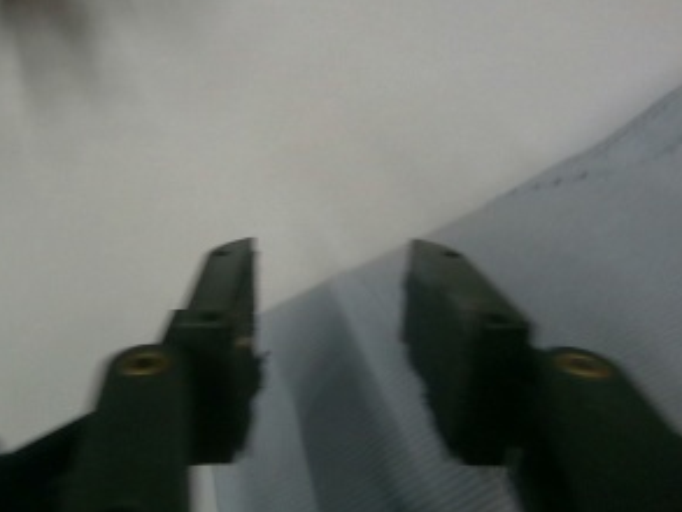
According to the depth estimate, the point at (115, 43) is 0.249m from the camera.
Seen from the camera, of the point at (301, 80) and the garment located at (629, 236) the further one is the point at (301, 80).
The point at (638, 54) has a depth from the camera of 0.215m.
